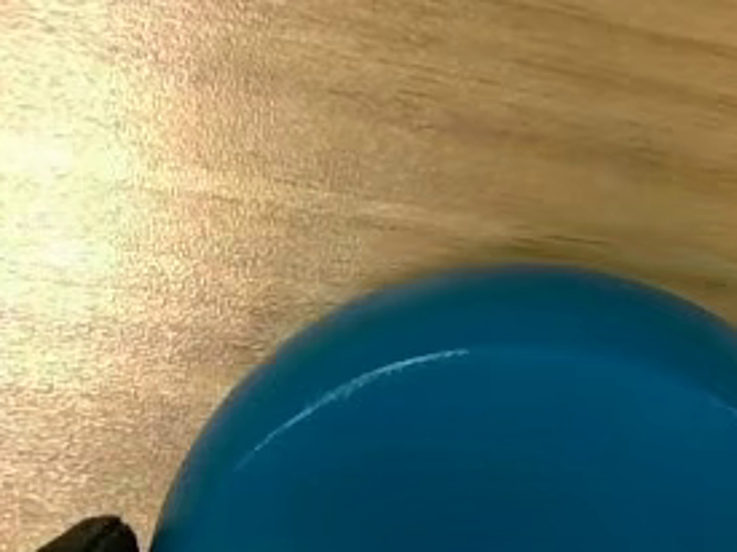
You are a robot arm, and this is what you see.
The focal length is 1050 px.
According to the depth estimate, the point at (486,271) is 9.2 cm from the camera.
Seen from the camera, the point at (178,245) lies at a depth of 10.9 cm.
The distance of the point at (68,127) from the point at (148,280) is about 1.7 cm.
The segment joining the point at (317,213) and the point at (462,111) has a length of 1.8 cm.
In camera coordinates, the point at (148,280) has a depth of 11.0 cm.
